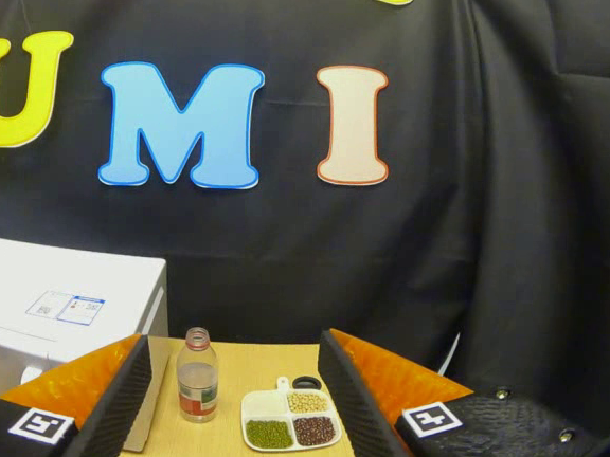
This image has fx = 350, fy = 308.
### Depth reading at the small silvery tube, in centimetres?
no small silvery tube in view

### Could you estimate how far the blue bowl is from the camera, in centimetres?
not in view

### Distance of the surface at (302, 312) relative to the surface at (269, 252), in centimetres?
19.3 cm

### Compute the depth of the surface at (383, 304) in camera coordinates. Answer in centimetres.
82.0 cm

